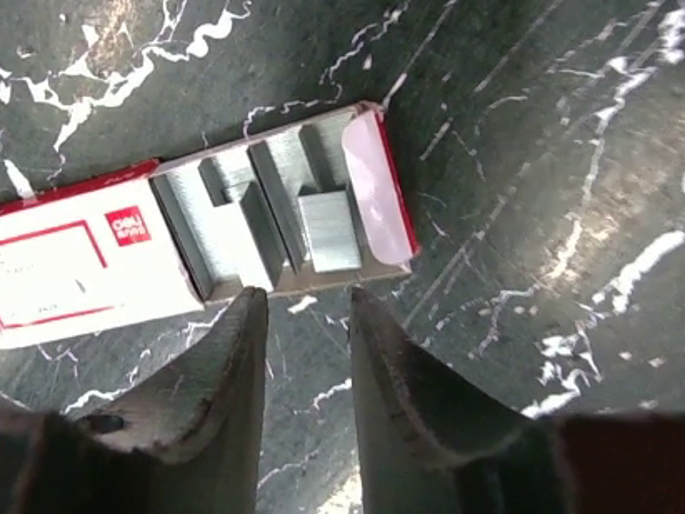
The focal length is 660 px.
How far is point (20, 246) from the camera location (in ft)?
0.55

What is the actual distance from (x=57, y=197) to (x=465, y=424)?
0.13 m

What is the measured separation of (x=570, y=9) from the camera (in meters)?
0.14

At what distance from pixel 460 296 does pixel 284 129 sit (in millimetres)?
64

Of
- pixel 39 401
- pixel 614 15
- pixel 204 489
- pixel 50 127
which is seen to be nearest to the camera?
pixel 204 489

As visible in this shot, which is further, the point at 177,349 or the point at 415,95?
the point at 177,349

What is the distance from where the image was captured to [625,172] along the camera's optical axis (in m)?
0.15

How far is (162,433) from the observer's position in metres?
0.07

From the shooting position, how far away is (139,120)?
0.16 metres

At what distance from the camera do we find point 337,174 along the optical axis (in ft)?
0.52

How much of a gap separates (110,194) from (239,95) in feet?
0.13

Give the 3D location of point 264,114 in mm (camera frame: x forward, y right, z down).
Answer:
(156, -19, -34)

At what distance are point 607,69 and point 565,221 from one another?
0.04m

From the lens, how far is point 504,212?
0.531 ft

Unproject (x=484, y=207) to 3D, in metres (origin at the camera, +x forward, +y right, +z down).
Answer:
(0.162, 0.035, -0.012)

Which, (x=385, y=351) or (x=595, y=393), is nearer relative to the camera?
(x=385, y=351)

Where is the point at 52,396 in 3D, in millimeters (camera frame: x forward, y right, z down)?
(209, -94, 45)

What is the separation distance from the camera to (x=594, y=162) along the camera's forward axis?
0.15 metres

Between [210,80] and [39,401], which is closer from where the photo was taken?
[210,80]

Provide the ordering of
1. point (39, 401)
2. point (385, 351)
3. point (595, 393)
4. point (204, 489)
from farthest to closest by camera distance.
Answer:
point (39, 401)
point (595, 393)
point (385, 351)
point (204, 489)

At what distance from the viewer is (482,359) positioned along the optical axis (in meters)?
0.18

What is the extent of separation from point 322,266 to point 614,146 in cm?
7.5

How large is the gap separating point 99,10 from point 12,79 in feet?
0.10
